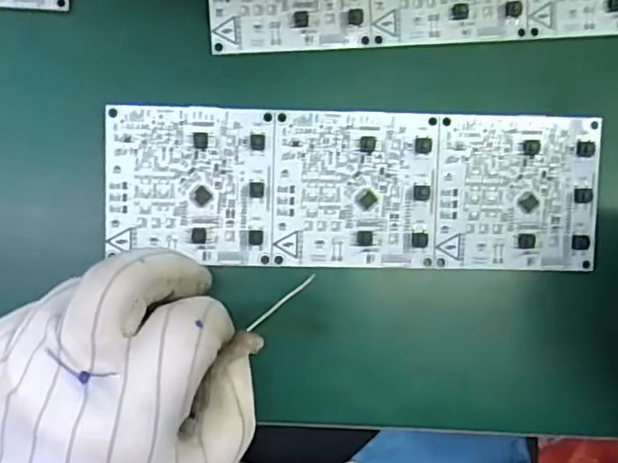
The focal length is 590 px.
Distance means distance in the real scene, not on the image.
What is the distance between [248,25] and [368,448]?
10.45 inches

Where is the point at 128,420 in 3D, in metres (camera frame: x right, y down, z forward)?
(-0.055, 0.058, 0.179)

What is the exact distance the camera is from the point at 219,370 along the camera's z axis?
0.214 meters

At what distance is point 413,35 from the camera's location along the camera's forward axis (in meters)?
0.266

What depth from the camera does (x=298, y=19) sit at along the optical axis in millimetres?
258

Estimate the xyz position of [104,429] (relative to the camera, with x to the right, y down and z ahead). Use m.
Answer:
(-0.062, 0.060, 0.177)

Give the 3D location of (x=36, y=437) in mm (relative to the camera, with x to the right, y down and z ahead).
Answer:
(-84, 63, 178)

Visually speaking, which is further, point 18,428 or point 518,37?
point 518,37

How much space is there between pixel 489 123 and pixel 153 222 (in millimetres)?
151

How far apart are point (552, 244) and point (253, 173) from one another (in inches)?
5.29

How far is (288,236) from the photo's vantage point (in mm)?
254

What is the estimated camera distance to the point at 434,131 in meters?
0.257

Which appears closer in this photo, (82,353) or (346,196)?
(82,353)

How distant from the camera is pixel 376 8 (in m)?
0.264

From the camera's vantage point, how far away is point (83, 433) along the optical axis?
17.7 cm

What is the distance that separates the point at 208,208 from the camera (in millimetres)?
251

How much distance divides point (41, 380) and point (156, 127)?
113mm

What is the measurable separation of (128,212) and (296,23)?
11.0cm

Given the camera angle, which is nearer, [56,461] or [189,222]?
[56,461]

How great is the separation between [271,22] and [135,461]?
0.607 ft

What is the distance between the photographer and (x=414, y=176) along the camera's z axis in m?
0.257
